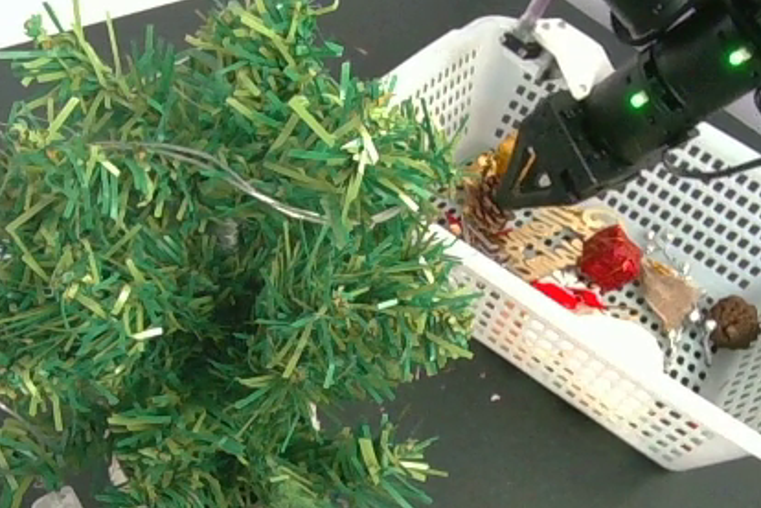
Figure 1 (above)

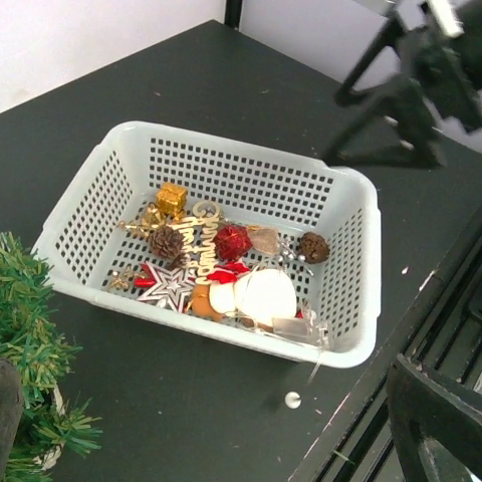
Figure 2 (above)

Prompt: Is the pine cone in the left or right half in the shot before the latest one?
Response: right

